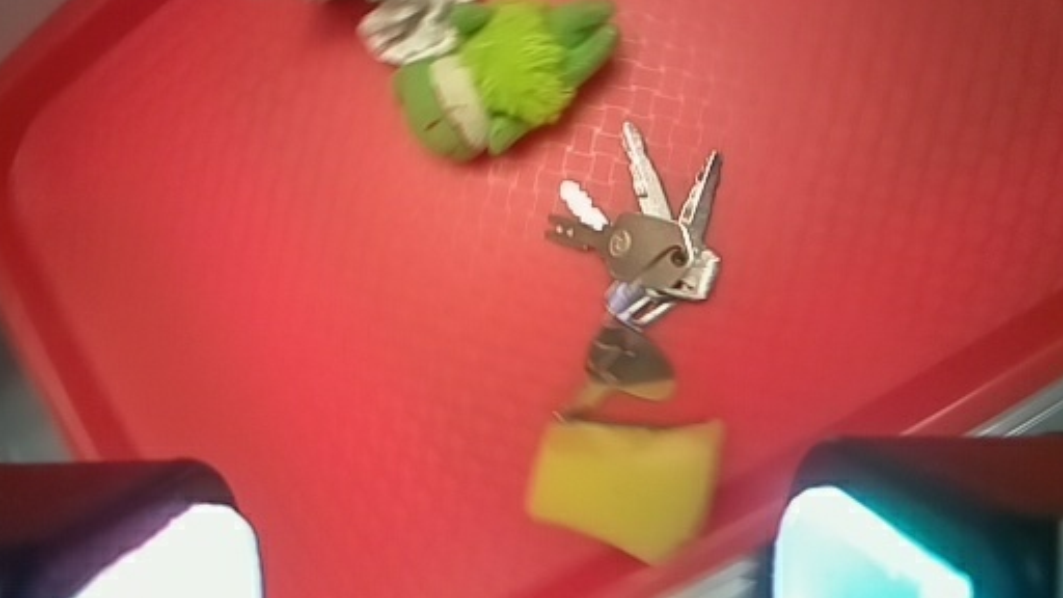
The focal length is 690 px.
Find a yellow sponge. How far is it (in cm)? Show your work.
Location: (634, 486)
Edge pixels: (538, 460), (710, 498)
Size in pixels = √((710 - 538)² + (498 - 460)²) = 176 px
Physical size ≈ 5.5 cm
Distance from the camera = focal length × physical size / size in pixels = 690 × 5.5 / 176 = 21.6 cm
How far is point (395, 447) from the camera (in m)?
0.247
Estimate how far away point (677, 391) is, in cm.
22.5
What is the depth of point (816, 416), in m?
0.218
